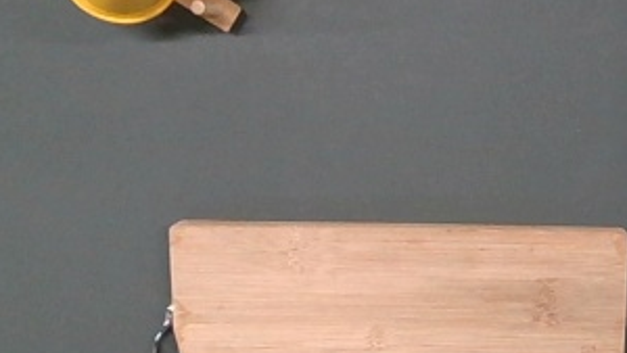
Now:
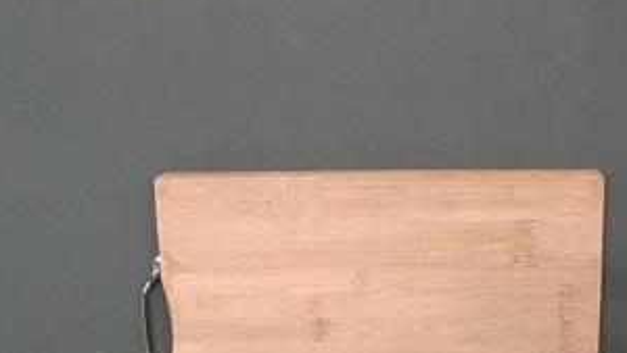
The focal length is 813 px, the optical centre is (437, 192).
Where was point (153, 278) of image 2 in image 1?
[165, 328]
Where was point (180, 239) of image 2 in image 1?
[193, 288]
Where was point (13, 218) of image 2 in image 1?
[27, 262]
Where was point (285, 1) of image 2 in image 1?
[306, 50]
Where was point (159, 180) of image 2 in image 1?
[175, 228]
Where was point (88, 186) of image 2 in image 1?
[103, 232]
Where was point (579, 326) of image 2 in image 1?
out of view
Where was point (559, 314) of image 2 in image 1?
out of view
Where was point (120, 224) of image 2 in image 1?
[134, 271]
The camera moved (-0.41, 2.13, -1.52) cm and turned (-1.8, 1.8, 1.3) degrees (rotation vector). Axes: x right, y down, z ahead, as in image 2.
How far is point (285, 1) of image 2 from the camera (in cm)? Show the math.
Match in image 1: (306, 50)
Lens distortion: small
Without the rotation = (306, 50) rotated by (1.8, -1.8, -1.3) degrees = (275, 26)
Shift in y = 26 − 1 = 25 px
Pixels from centre = 26 − 192 = -166 px
Depth = (focal length × move down − pixels from centre × move ahead) ÷ shift = (813 × 2.13 − (-166) × (-1.52)) ÷ 25 = (1731.69 − 252.32) ÷ 25 = 1479.37 ÷ 25 = 59.2 cm
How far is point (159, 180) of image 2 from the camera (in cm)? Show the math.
Match in image 1: (175, 228)
Lens distortion: small
Without the rotation = (175, 228) rotated by (1.8, -1.8, -1.3) degrees = (147, 209)
Shift in y = 209 − 180 = 29 px
Pixels from centre = 209 − 192 = 17 px
Depth = (focal length × move down − pixels from centre × move ahead) ÷ shift = (813 × 2.13 − 17 × (-1.52)) ÷ 29 = (1731.69 − (-25.84)) ÷ 29 = 1757.53 ÷ 29 = 60.6 cm
